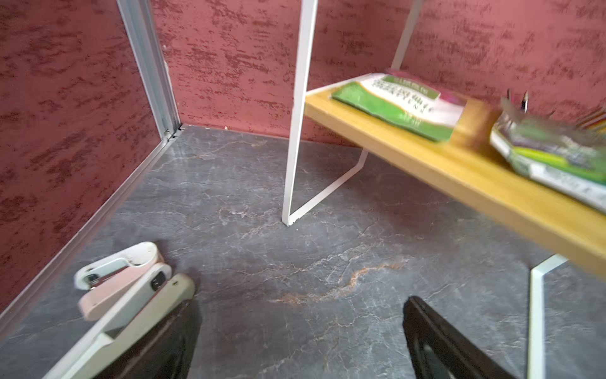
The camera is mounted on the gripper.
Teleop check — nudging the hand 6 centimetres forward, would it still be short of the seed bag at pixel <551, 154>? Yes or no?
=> yes
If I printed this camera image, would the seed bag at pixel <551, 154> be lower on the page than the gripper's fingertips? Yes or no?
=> no
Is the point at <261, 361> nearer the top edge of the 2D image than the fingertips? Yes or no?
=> no
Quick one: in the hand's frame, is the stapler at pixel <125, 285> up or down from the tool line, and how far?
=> 7.0 centimetres down
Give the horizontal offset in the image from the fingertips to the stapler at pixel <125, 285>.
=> 15.7 centimetres left
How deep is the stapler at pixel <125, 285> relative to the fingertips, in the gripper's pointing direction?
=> 7.0 centimetres
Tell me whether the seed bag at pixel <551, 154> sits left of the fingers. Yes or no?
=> no
